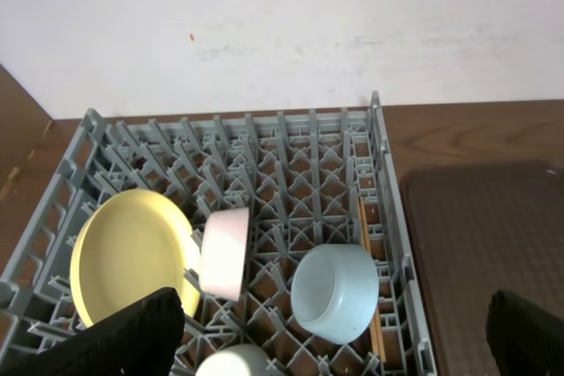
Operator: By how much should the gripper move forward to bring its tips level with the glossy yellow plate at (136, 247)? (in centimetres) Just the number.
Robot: 25.9
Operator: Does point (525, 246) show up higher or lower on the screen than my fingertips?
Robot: higher
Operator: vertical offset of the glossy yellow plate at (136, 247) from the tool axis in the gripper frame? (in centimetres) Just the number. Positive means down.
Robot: 16.7
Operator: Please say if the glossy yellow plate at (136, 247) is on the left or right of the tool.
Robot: left
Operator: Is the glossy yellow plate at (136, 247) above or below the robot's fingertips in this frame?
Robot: above
